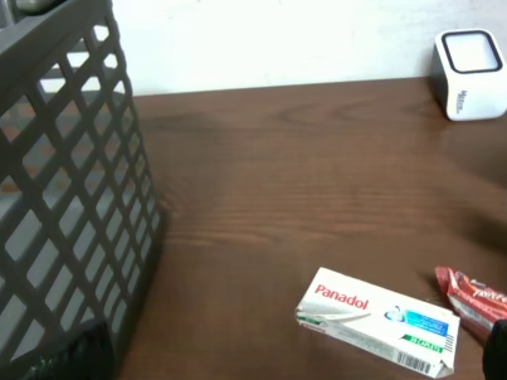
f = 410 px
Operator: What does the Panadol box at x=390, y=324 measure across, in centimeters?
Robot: 5.4 cm.
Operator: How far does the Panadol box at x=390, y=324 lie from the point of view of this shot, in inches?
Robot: 13.0 in.
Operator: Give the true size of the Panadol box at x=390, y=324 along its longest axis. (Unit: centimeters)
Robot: 12.6 cm.
